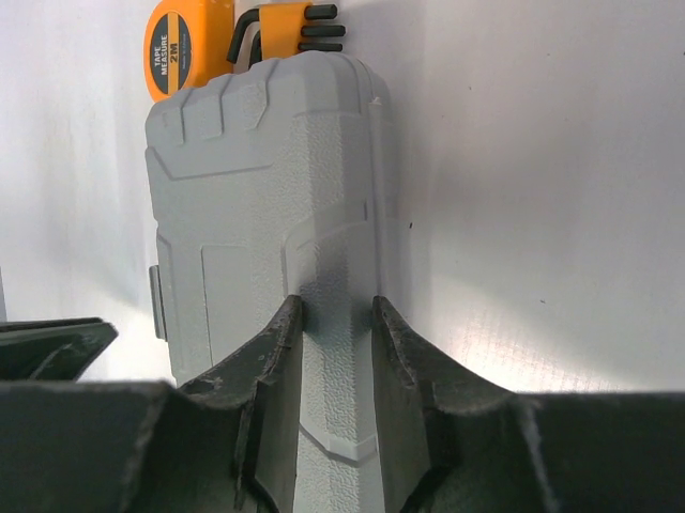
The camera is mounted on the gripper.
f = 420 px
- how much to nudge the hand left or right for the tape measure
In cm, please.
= left 7.7
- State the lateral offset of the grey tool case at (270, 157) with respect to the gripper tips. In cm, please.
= left 2.5
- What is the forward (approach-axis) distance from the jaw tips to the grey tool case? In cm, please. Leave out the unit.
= 4.1
